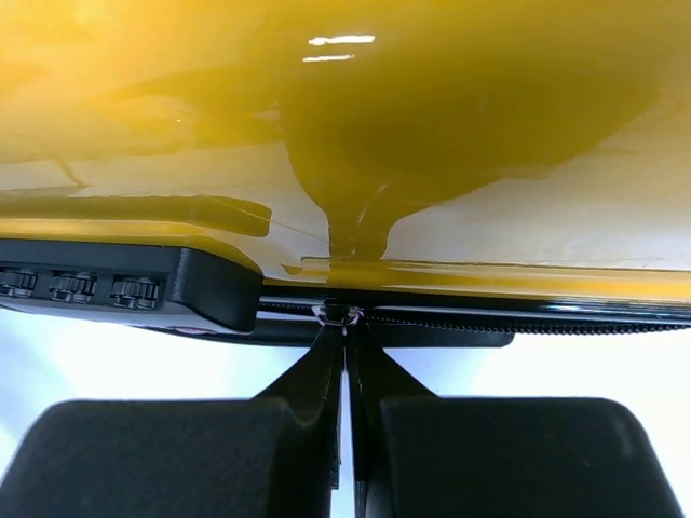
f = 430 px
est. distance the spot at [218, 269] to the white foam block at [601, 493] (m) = can't see any white foam block
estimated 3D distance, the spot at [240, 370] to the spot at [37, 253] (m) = 0.19
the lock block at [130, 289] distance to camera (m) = 0.09
